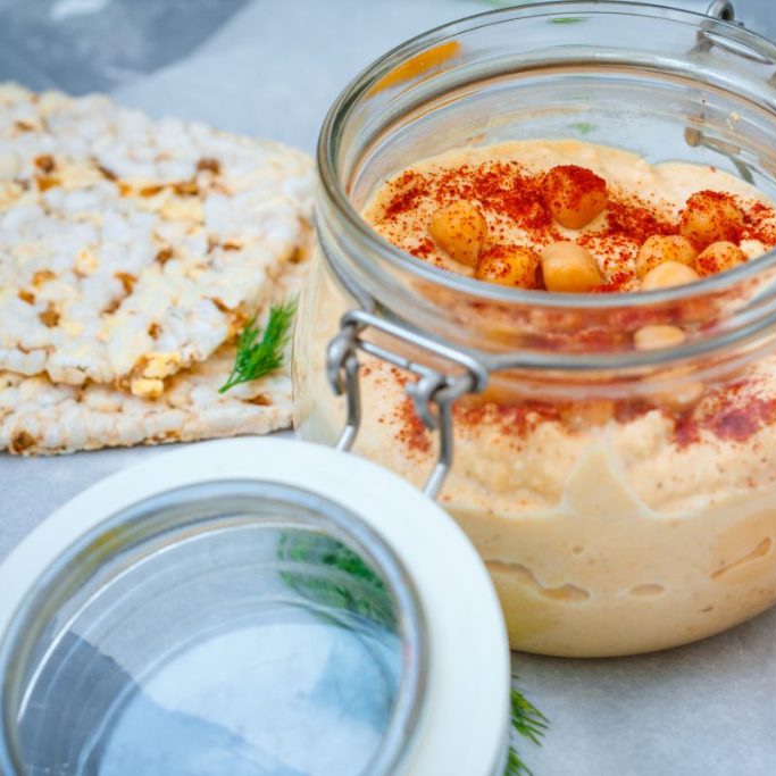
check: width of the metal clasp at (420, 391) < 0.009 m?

no

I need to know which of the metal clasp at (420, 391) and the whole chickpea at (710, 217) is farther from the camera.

whole chickpea

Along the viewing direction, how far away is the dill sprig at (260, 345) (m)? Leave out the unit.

0.432

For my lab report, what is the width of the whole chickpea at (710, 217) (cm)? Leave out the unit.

1.2

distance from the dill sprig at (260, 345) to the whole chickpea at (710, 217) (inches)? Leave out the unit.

4.4

